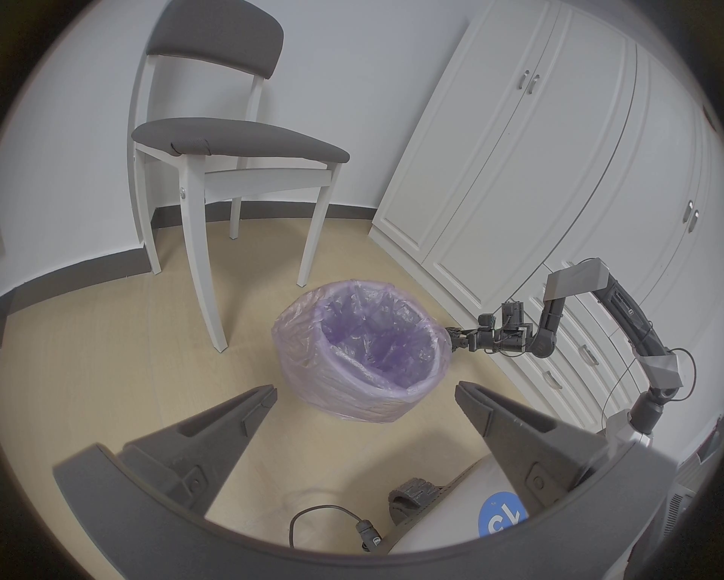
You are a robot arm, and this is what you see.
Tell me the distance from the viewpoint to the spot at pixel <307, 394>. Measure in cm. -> 25.2
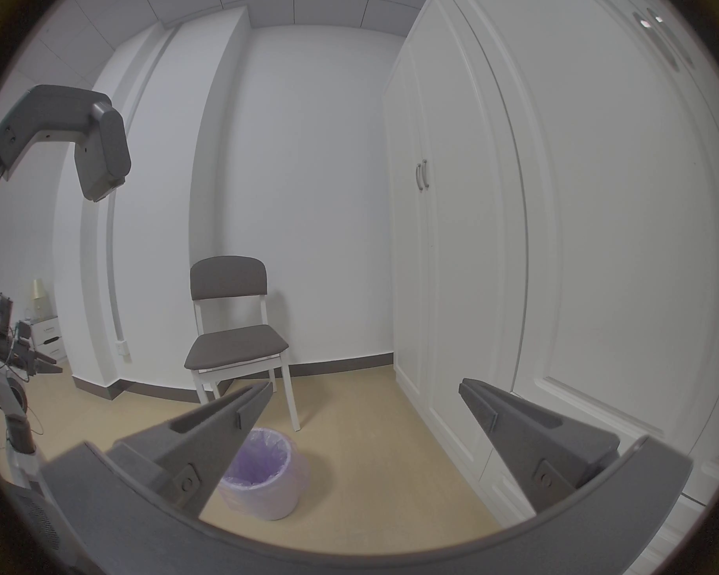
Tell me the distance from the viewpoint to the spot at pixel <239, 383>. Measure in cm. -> 110.4
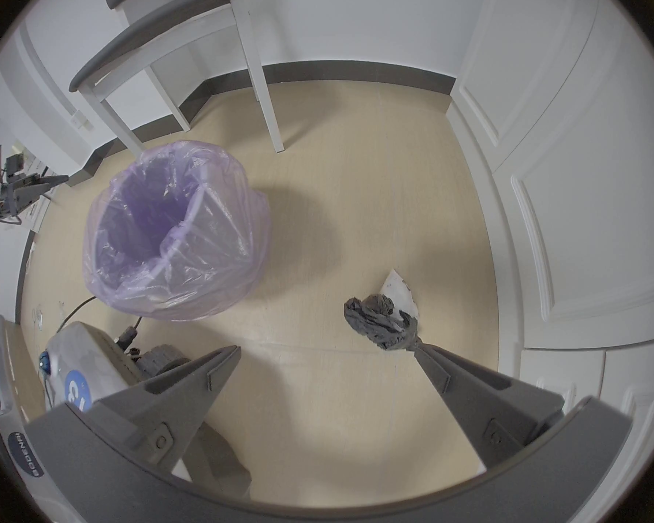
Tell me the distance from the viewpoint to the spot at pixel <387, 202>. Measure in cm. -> 43.1
